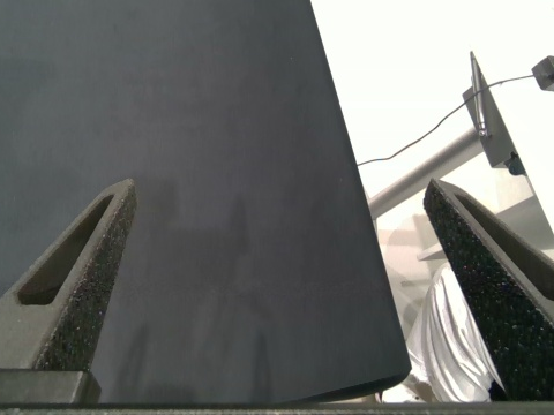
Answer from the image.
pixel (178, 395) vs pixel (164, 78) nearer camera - Pixel (178, 395).
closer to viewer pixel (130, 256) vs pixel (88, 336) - Pixel (88, 336).
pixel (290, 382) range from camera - 13.7 inches.
